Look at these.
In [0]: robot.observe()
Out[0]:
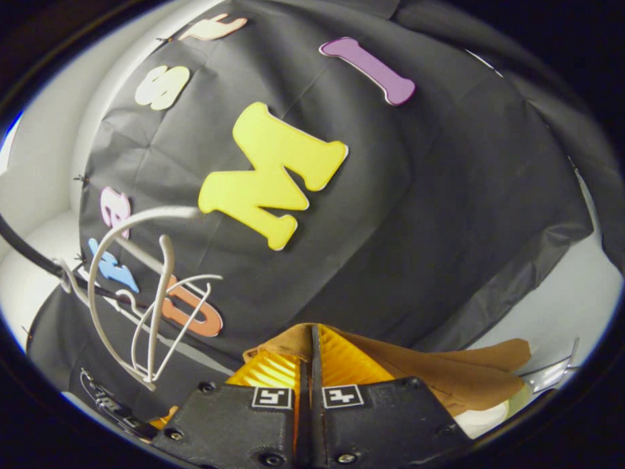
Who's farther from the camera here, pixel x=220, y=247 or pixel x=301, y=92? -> pixel x=220, y=247
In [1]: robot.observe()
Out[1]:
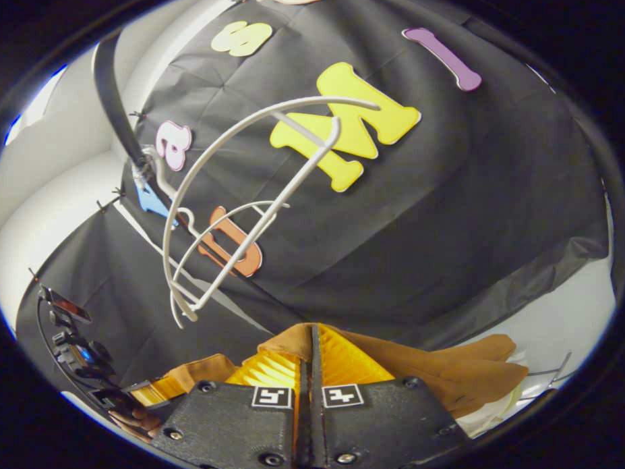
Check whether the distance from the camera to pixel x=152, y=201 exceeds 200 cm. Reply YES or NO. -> NO
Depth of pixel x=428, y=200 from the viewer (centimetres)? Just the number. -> 54
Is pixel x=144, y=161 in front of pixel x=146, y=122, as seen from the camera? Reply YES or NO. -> YES
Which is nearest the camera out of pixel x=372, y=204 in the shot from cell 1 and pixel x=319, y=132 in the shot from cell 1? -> pixel x=319, y=132 in the shot from cell 1
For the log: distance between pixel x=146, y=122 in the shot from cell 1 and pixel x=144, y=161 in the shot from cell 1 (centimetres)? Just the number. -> 80
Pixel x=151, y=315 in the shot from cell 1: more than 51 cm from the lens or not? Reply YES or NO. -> YES
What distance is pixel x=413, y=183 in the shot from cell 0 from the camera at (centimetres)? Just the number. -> 50
